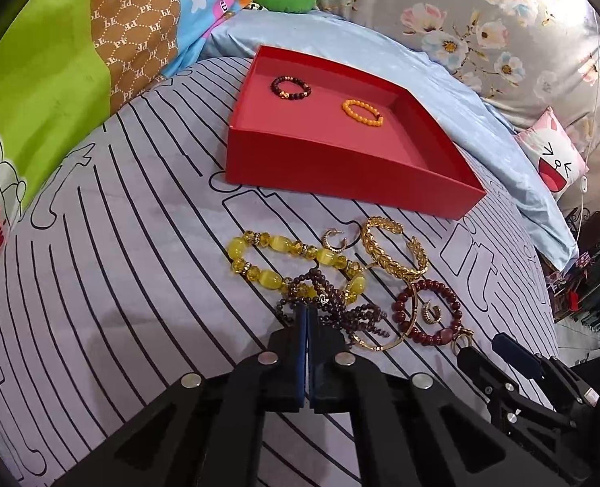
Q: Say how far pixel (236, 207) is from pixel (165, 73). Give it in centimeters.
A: Approx. 29.1 cm
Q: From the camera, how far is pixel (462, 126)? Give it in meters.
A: Approx. 0.385 m
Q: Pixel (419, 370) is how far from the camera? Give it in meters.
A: Approx. 0.141 m
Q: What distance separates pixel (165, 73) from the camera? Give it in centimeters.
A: Approx. 26.1 cm
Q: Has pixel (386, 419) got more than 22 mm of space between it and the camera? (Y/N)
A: Y
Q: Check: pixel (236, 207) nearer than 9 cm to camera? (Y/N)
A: N
